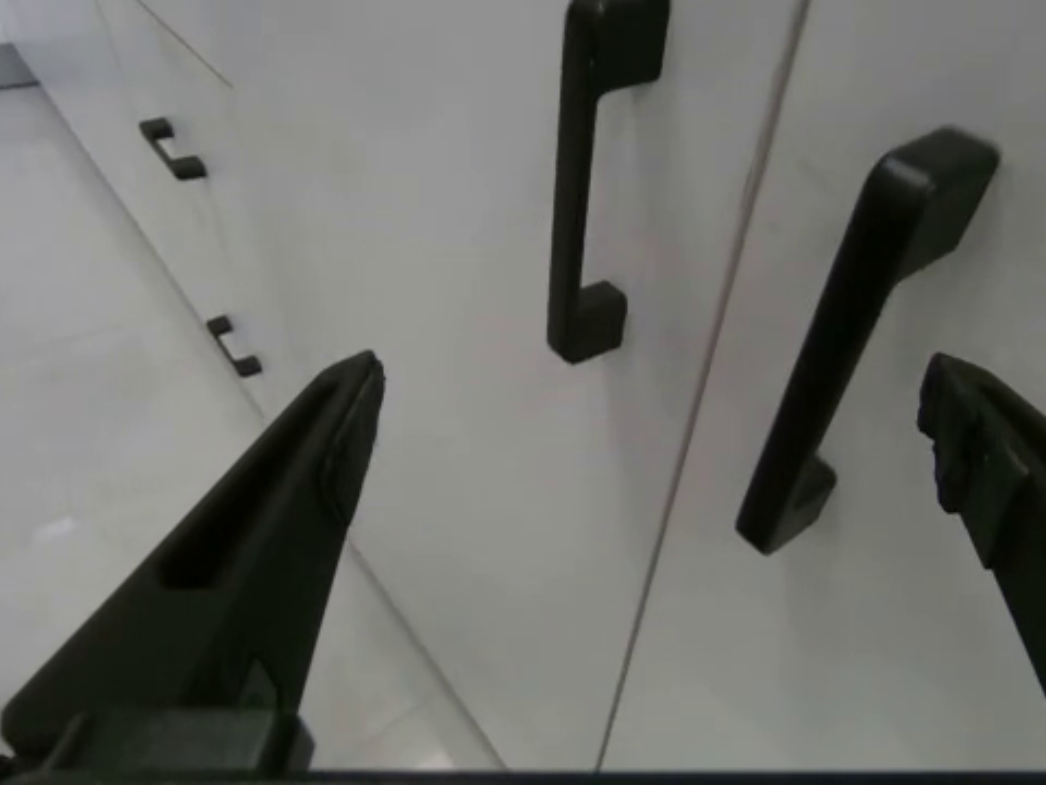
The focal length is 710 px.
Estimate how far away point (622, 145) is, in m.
0.17
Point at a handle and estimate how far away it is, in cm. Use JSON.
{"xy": [927, 182], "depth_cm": 10.1}
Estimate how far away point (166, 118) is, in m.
0.63
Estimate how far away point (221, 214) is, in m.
0.60
